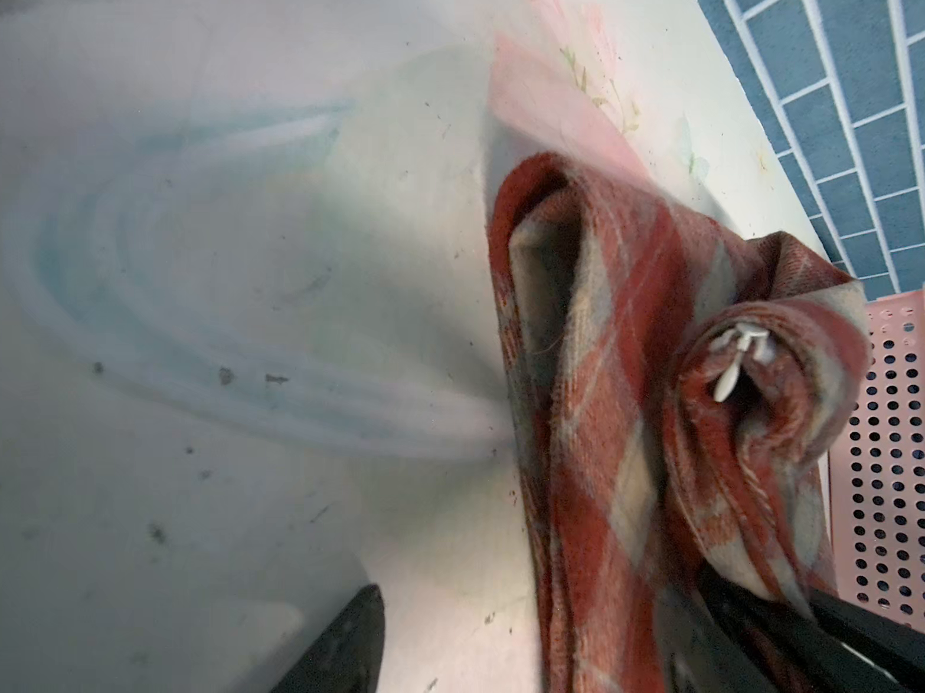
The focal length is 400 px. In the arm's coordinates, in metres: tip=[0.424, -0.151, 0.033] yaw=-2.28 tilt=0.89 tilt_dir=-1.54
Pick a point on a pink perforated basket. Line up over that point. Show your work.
Pink perforated basket: at (886, 480)
Where the gripper would land: (451, 564)
Gap right in the image: about 0.443 m
Gap up in the image: about -0.026 m (measured parallel to the ground, though from here the point appears above the landing spot)
Image right, in the arm's axes = (cos(yaw), sin(yaw)) = (cos(-2.28), sin(-2.28)) = (-0.651, -0.759)
Image up, in the arm's axes = (-sin(yaw), cos(yaw)) = (0.759, -0.651)
Move = gap right * image right + gap up * image up = 0.443 * (-0.651, -0.759) + (-0.026) * (0.759, -0.651) = (-0.308, -0.319) m
Goal = tip + move = (0.424, -0.151) + (-0.308, -0.319) = (0.116, -0.470) m
Length of the move = sqrt((-0.308)^2 + (-0.319)^2) = 0.443 m
Already lined up (within 0.02 m)? 0.443 >= 0.02, so no
